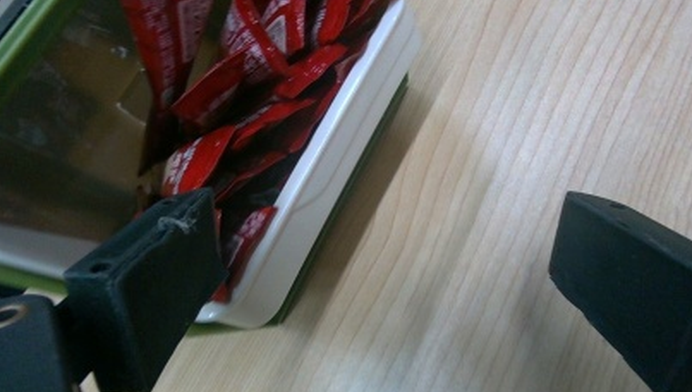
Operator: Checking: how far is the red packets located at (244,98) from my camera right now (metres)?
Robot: 0.129 m
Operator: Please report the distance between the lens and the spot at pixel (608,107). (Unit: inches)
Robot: 5.2 in
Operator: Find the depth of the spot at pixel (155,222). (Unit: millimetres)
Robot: 74 mm
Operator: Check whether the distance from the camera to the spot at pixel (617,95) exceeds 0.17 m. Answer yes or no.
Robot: No
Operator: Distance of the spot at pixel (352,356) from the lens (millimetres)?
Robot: 147 mm
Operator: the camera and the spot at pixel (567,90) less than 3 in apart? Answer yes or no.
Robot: No
